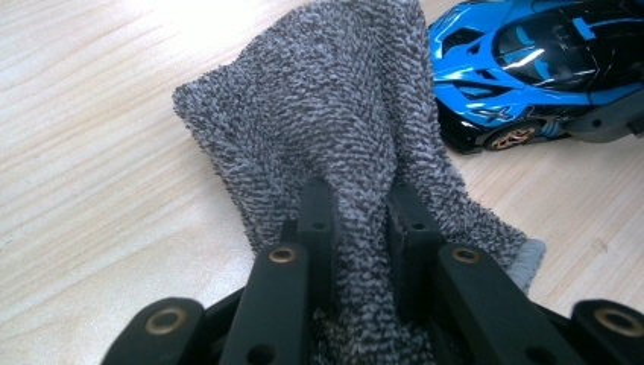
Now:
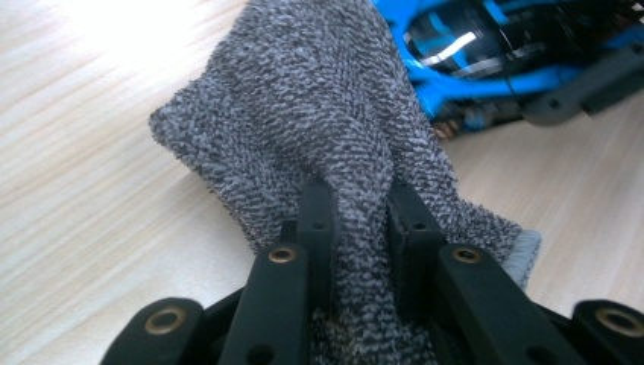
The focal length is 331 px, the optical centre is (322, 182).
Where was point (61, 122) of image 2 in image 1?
[109, 74]
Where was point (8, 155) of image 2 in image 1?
[58, 103]
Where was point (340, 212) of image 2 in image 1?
moved
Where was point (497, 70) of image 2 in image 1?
moved
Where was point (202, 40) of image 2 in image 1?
out of view
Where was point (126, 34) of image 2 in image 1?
out of view
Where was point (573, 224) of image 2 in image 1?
out of view
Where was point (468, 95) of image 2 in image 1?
moved
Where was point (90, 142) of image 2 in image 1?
[134, 95]
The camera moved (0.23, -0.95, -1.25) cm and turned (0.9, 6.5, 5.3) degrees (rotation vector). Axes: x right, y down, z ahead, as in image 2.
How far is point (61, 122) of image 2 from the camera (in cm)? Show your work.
In image 1: (109, 74)
Lens distortion: small
Without the rotation = (109, 74) rotated by (-0.9, -6.5, -5.3) degrees = (43, 94)
Disparity in y = 94 - 122 = -28 px
Pixels from centre = 94 - 182 = -88 px
Depth = (focal length * move down - pixels from centre * move ahead) / disparity = (331 * (-0.95) - (-88) * (-1.25)) / (-28) = (-314.45 - 110) / (-28) = -424.45 / (-28) = 15.2 cm
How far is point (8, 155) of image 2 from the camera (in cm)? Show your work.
In image 1: (58, 103)
Lens distortion: small
Without the rotation = (58, 103) rotated by (-0.9, -6.5, -5.3) degrees = (-16, 129)
Disparity in y = 129 - 155 = -26 px
Pixels from centre = 129 - 182 = -53 px
Depth = (focal length * move down - pixels from centre * move ahead) / disparity = (331 * (-0.95) - (-53) * (-1.25)) / (-26) = (-314.45 - 66.25) / (-26) = -380.7 / (-26) = 14.6 cm
